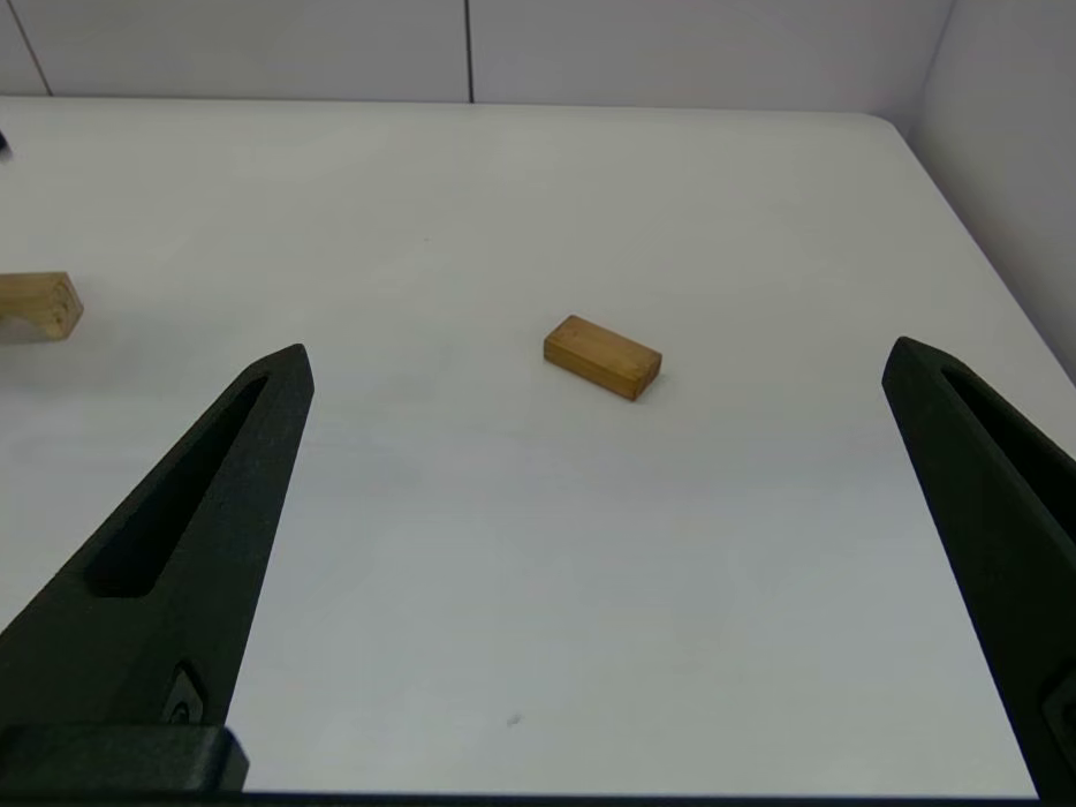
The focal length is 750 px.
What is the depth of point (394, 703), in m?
0.279
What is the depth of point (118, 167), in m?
0.587
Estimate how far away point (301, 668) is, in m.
0.289
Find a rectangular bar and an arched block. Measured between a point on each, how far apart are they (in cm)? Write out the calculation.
Rectangular bar: pixel (601, 355), depth ≈ 39.9 cm
Arched block: pixel (14, 307), depth ≈ 41.4 cm
Offset across the image ≈ 32.9 cm
Depth offset = 41.4 - 39.9 = 1.5 cm
Straight-line distance = √(offset across the image² + depth offset²) = √(32.9² + 1.5²) = 32.9 cm
